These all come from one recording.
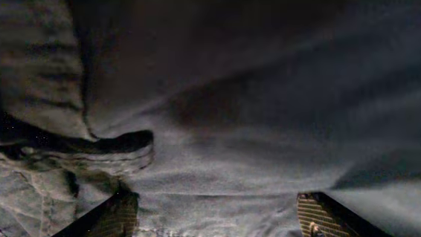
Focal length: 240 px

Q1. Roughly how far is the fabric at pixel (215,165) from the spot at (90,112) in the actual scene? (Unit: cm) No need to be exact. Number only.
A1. 4

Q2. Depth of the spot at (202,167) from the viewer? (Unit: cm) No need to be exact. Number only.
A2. 9

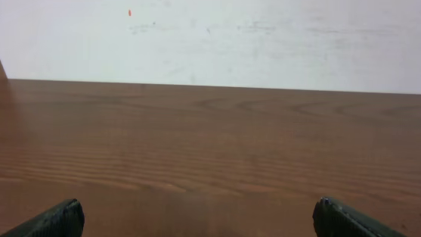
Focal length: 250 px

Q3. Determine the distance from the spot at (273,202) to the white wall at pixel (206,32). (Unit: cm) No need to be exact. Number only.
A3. 38

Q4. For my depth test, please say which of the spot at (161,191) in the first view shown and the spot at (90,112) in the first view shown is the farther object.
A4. spot at (161,191) in the first view shown

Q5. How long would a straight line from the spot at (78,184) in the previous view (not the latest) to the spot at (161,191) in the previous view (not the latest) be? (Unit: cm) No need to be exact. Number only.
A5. 3

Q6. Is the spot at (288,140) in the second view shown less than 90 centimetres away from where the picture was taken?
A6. yes

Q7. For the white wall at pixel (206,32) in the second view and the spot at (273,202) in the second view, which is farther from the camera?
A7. white wall at pixel (206,32) in the second view

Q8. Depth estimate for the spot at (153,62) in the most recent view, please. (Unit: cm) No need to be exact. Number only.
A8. 58

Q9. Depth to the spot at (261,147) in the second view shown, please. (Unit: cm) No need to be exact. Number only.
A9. 41

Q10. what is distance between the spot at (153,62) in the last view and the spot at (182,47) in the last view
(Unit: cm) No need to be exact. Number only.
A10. 8

